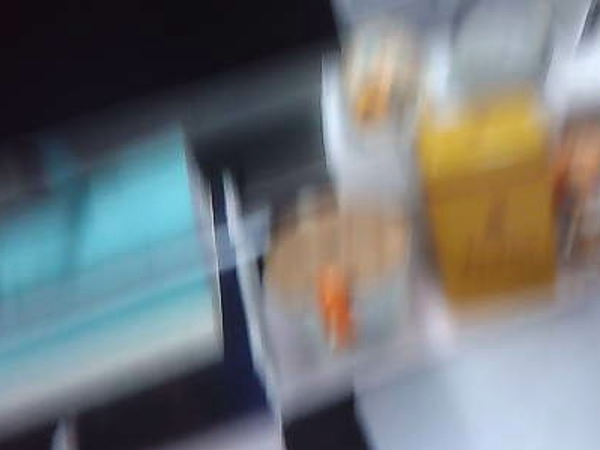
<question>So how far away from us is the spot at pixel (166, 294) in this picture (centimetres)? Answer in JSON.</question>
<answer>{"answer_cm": 47.4}</answer>
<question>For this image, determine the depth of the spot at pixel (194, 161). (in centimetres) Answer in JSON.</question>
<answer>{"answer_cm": 67.5}</answer>
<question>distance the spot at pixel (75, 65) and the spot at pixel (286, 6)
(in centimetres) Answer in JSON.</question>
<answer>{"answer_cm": 13.5}</answer>
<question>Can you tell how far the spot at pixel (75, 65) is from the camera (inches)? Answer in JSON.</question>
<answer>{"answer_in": 17.1}</answer>
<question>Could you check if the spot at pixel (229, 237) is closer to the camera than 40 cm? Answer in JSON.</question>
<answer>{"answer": false}</answer>
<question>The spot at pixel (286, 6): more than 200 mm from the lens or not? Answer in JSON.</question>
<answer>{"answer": true}</answer>
